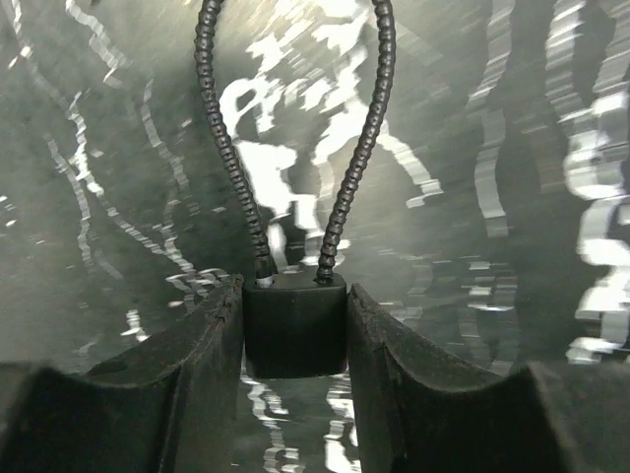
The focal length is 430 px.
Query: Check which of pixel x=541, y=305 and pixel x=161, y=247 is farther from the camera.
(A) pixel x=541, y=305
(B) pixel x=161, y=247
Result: (A)
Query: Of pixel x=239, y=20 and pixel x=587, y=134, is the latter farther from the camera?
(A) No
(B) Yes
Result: (B)
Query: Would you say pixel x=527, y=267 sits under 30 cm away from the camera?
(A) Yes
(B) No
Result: (A)
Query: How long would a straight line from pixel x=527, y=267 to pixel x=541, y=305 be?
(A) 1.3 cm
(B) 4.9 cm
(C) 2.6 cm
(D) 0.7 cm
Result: (C)
